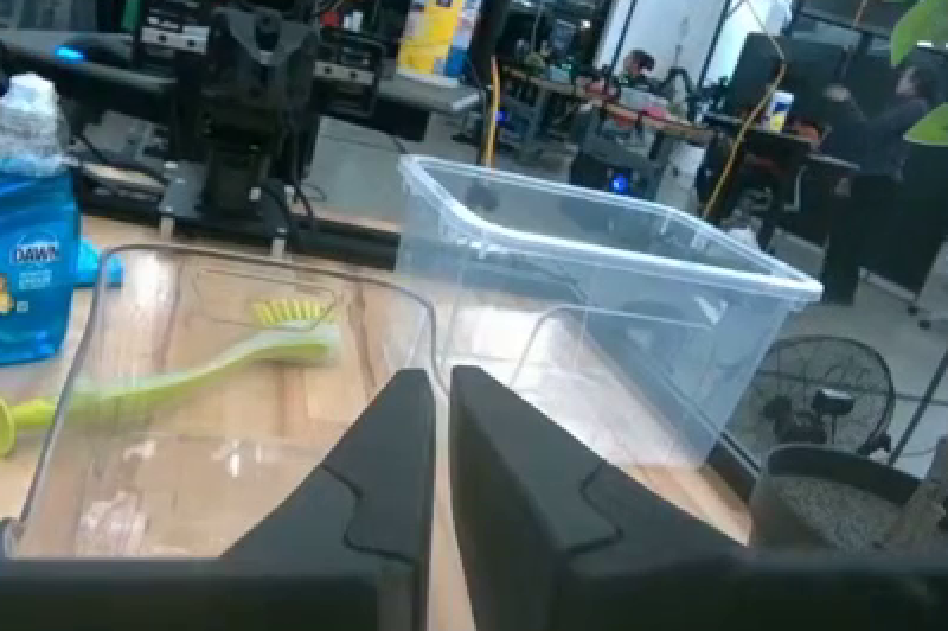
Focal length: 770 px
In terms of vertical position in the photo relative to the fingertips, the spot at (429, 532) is further down.
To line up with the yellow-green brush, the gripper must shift left.
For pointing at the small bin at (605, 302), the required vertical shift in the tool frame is down.
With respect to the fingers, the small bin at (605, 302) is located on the right.
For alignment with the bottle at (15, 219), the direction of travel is left.
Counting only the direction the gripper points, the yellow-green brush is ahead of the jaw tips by 39 centimeters.
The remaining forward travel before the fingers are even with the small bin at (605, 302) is 32 centimeters.
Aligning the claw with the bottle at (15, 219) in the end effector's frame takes 21 centimeters to the left and 7 centimeters down.
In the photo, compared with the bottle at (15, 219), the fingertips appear lower.
